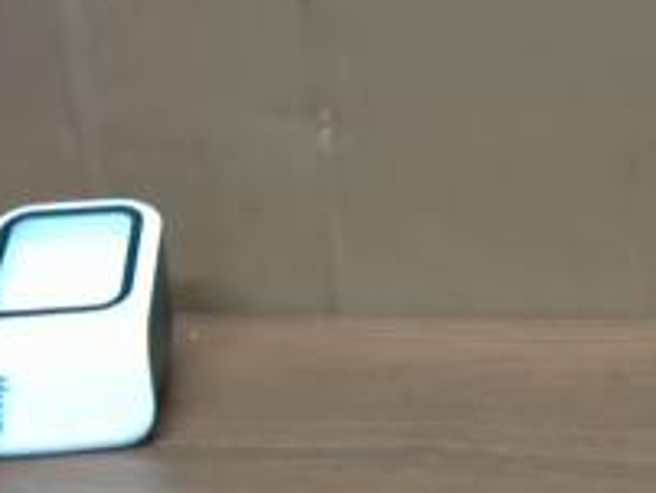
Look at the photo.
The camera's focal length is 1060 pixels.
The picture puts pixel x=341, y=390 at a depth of 562 millimeters.
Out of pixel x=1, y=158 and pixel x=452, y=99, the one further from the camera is pixel x=1, y=158.
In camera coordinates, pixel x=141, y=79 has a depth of 648 millimeters.
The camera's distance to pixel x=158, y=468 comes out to 508 millimeters.
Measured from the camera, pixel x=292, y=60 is 619 millimeters away.
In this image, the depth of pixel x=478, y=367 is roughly 572 millimeters.
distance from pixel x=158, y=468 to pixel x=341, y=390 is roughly 105 millimeters
